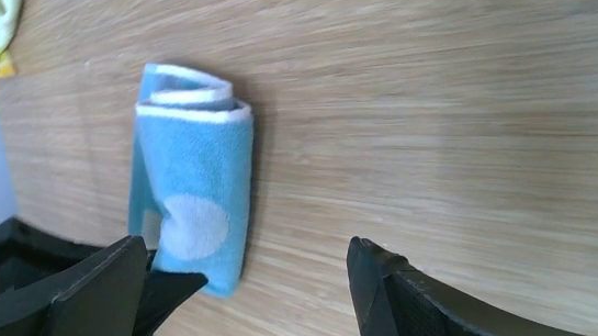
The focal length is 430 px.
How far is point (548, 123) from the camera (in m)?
0.155
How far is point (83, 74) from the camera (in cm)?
40.6
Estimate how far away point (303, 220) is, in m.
0.250
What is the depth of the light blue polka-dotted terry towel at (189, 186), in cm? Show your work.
Physical size ≈ 12.4 cm
Endpoints: (184, 271), (198, 71)
Apparent size = √((198 − 184)² + (271 − 71)²) = 200 px
Depth = focal length × physical size / apparent size = 430 × 12.4 / 200 = 26.7 cm
